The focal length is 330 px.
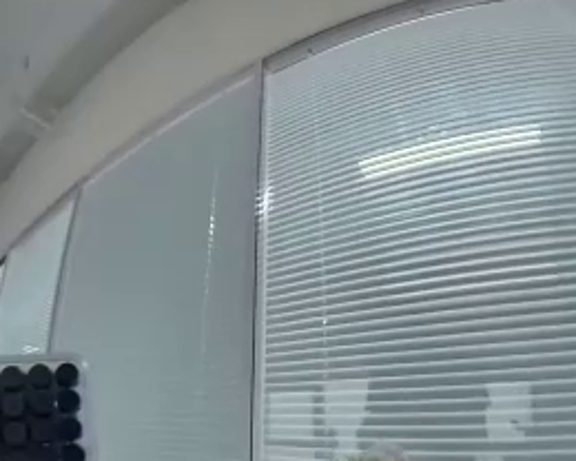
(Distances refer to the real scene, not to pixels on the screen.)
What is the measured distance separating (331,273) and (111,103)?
1.697m

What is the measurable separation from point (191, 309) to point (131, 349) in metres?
0.263

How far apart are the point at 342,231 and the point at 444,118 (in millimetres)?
338

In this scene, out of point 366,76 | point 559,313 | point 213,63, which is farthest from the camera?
point 213,63

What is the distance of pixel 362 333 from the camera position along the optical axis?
59.8cm

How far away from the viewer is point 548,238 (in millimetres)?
514

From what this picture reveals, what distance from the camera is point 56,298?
1286 mm

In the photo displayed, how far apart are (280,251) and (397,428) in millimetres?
461

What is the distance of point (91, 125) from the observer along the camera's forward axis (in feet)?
5.956

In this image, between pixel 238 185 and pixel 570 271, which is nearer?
pixel 570 271

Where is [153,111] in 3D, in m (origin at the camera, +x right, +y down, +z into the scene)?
(-0.548, -0.523, 1.423)

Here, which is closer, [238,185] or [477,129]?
[477,129]

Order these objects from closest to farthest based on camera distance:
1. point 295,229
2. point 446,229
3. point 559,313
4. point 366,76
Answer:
1. point 559,313
2. point 446,229
3. point 295,229
4. point 366,76

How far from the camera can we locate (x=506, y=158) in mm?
620

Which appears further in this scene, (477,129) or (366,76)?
(366,76)

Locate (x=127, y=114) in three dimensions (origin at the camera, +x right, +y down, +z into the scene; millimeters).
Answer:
(-743, -591, 1583)

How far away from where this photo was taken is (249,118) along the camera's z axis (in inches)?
42.20

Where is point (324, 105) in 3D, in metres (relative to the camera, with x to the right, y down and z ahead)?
(0.095, -0.335, 0.930)

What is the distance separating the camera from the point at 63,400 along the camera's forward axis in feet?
0.636

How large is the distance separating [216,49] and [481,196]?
46.90 inches

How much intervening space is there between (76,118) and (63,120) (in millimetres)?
312

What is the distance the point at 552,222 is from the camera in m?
0.522

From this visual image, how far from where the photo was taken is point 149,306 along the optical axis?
936mm
